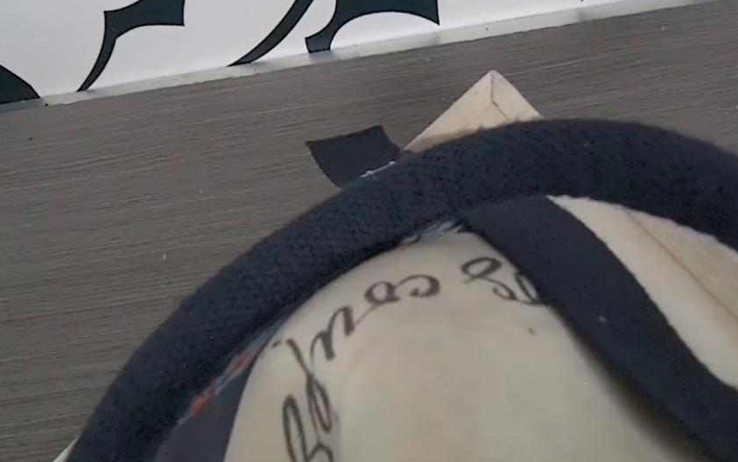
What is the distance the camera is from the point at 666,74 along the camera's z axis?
44.8 cm

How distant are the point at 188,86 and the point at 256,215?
15.0cm

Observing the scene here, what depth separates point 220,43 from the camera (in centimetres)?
51.4

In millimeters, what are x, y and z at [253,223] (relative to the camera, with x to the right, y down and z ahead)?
(-85, -6, 430)

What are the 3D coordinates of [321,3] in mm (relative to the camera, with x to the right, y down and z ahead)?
(-41, -181, 491)

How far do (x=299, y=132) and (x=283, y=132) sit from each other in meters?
0.01

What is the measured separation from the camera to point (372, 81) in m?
0.48

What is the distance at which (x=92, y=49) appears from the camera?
0.51 metres

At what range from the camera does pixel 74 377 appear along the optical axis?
39.0cm

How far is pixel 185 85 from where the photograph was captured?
51.0 centimetres

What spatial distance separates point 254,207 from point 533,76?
9.30 inches

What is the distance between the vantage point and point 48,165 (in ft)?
1.59

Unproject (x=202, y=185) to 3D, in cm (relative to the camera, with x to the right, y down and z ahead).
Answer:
(-12.9, -3.4, 45.2)

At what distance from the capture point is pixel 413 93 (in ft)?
1.55

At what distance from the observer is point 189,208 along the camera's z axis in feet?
1.46
